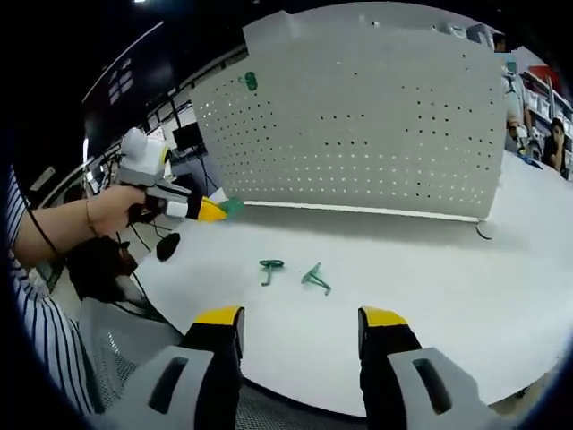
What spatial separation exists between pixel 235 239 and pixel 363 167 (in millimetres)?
315

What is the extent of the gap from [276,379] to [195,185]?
265.5 centimetres

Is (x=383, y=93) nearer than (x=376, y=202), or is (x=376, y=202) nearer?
(x=383, y=93)

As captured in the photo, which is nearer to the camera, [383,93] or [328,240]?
[383,93]

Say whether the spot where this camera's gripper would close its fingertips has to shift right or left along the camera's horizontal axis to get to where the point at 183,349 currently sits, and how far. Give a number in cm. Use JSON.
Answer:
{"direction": "left", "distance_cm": 5.9}

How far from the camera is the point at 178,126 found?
3.803 metres

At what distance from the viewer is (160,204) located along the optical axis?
207 millimetres

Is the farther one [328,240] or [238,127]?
[238,127]

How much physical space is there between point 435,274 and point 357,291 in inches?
5.22

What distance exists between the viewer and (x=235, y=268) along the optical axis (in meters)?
0.341

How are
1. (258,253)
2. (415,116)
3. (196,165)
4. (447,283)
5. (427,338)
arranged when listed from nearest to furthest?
(427,338)
(447,283)
(415,116)
(258,253)
(196,165)

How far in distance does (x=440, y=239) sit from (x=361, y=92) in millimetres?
299

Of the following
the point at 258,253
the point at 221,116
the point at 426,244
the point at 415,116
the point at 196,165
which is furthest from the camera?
the point at 196,165

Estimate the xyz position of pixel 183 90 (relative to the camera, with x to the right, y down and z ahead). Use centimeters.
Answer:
(-291.8, -328.9, 330.7)

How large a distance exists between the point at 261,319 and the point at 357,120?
0.359 meters

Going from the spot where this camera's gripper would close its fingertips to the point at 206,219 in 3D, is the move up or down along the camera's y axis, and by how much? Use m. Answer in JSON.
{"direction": "up", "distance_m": 0.056}

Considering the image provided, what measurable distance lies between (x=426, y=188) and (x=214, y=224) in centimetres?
52.5

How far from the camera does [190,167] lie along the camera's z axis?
7.420 ft

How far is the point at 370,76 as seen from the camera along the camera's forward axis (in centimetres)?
22.9

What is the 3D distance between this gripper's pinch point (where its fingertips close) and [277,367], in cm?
14.3

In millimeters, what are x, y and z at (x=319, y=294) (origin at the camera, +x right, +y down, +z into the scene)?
(32, 109, 263)

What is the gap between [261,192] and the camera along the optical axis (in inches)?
19.27

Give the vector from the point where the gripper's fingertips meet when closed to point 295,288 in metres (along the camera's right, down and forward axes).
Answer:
(-0.014, 0.051, 0.152)

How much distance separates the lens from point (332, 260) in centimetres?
31.1

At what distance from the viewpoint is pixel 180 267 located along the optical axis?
372 mm

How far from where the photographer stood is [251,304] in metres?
0.270

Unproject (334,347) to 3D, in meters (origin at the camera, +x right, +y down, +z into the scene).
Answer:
(0.045, 0.156, 0.192)
